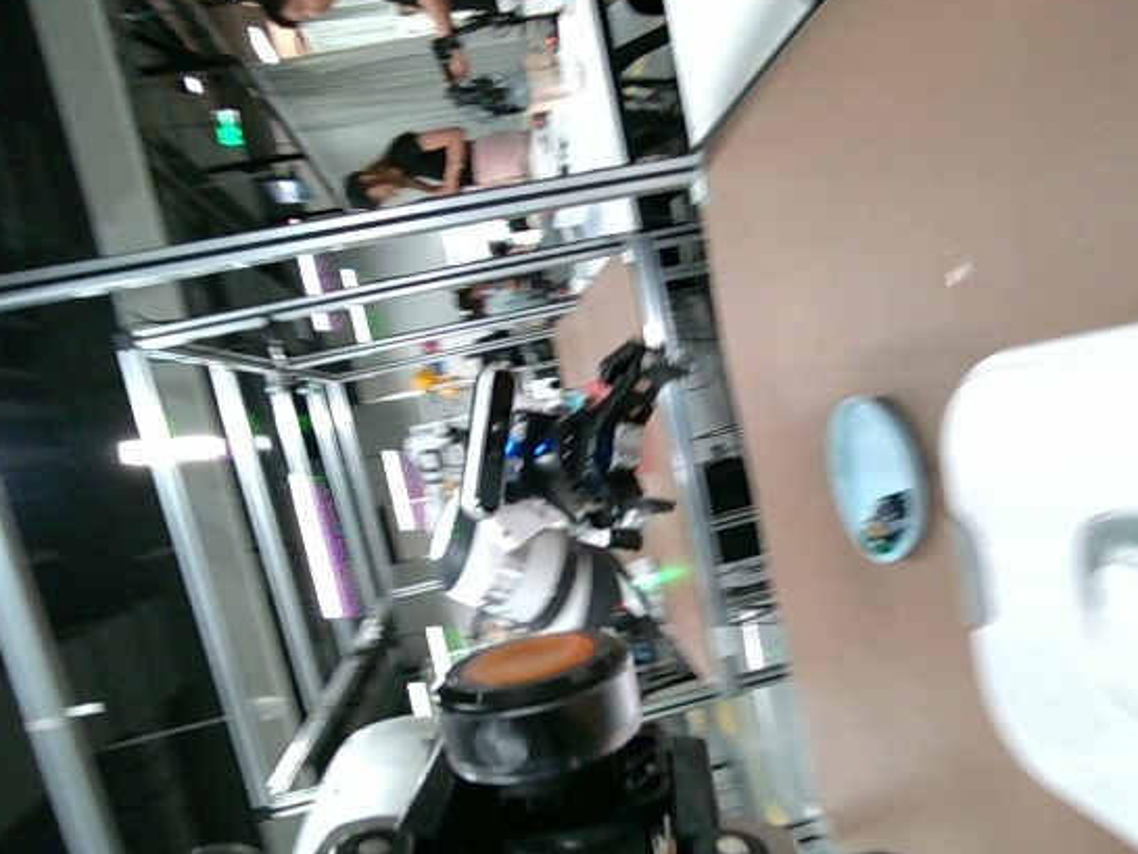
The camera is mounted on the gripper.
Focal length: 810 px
Q: If you push the blue plate @ (878,479) toward the centre of the photo, on which side of it are you, right or left?
A: Right.
Q: If this picture were projected onto a screen, which side would the blue plate @ (878,479) be on for the audience in front: right or left?
A: Right.
